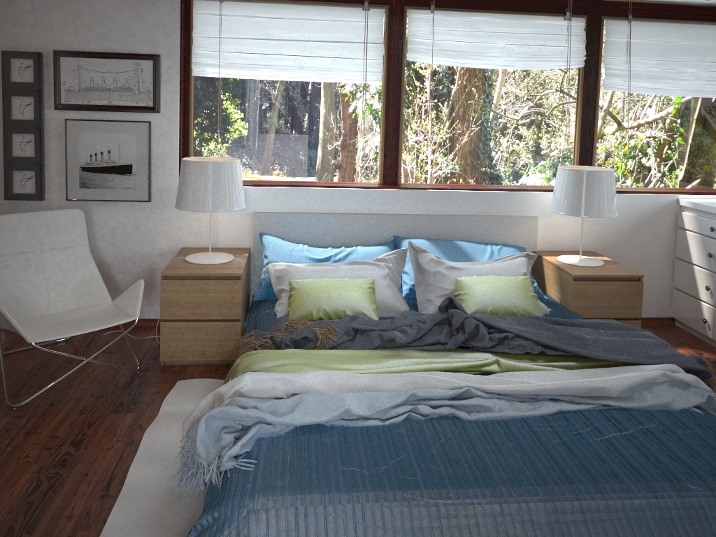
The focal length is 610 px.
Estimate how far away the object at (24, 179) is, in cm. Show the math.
Edges: (4, 181), (44, 181)
Real size ≈ 24.4 cm
Size in pixels = 44 − 4 = 40 px
Depth = focal length × real size / size in pixels = 610 × 24.4 / 40 = 372.1 cm
